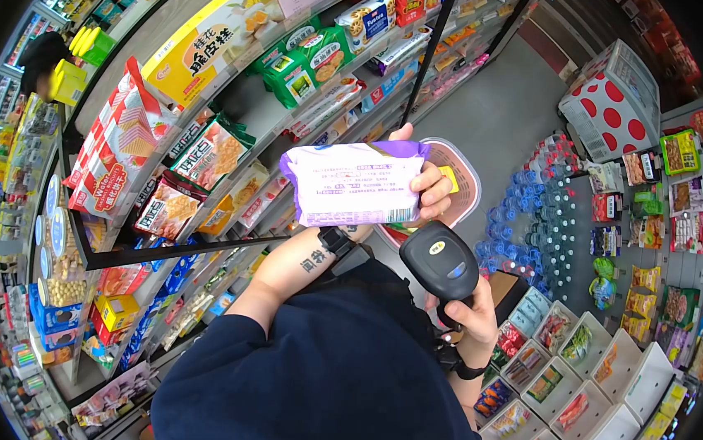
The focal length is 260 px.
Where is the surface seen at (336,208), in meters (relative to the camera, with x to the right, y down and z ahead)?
(-0.019, -0.015, 0.309)

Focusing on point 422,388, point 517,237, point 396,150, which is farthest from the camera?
point 517,237

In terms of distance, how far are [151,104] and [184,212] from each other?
25.3 cm

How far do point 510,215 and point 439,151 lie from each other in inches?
31.12

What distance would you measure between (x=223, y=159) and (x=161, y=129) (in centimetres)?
15.3

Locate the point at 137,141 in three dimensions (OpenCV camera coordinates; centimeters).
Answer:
(-32.9, -12.6, 27.6)

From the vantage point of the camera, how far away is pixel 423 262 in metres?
0.270

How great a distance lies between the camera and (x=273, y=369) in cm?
19.5

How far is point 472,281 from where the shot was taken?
256mm

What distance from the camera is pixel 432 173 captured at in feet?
0.982

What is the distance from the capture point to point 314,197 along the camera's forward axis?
0.305m

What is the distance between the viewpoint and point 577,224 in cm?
119.2

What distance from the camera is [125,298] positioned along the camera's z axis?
0.469 meters

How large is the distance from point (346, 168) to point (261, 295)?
230mm

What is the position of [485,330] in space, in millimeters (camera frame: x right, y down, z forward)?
(178, 144, 279)

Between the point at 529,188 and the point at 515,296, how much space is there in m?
0.676

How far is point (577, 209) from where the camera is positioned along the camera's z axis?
46.68 inches

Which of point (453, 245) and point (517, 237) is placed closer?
point (453, 245)

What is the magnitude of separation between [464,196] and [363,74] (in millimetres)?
588

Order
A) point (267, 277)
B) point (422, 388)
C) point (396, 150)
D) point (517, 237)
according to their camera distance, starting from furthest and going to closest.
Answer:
point (517, 237) > point (267, 277) > point (396, 150) > point (422, 388)

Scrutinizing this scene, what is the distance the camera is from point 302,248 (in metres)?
0.404
